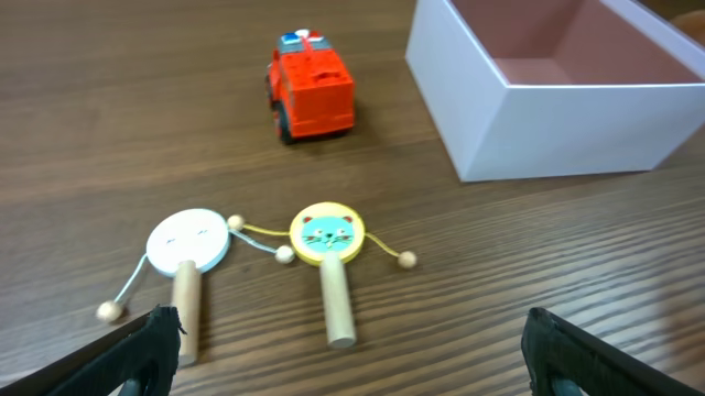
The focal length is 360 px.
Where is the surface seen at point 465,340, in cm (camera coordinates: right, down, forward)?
(6.9, 8.7, 21.8)

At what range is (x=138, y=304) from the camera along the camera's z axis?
21.4 cm

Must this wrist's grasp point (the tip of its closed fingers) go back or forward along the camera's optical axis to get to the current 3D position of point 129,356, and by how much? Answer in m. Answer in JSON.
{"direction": "back", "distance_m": 0.020}

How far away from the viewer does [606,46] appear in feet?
1.184

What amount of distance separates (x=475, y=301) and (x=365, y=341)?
0.256 feet

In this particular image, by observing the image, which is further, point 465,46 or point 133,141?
point 133,141

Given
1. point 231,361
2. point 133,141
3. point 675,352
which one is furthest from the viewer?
point 133,141

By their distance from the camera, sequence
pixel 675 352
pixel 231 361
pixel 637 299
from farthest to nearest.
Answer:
pixel 637 299 > pixel 675 352 > pixel 231 361

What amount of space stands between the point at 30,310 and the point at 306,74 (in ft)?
0.740

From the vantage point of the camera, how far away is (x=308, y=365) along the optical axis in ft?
0.662

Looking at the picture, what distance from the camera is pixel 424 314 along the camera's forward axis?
0.226 meters

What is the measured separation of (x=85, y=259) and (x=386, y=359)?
0.201m

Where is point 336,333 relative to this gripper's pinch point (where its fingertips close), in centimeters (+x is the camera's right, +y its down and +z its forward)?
(-0.8, 4.1, 10.2)

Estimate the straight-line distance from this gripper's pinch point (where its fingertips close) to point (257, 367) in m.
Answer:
0.131

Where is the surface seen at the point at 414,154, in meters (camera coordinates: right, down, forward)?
(0.054, -0.039, 0.314)

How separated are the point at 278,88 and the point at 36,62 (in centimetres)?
25.9

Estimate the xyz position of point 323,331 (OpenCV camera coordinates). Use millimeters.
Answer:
(-18, 79, 214)

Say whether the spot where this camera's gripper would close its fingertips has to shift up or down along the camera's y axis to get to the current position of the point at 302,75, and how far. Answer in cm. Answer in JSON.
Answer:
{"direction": "up", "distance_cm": 12.3}

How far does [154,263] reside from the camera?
22.0 centimetres

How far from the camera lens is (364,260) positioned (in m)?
0.246

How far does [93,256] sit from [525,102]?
0.302 meters

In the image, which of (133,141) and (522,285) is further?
(133,141)

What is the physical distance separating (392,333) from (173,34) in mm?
397

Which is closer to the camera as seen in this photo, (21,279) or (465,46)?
(21,279)

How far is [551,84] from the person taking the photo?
0.402m

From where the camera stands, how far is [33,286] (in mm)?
215

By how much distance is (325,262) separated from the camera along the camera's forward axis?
22.8cm
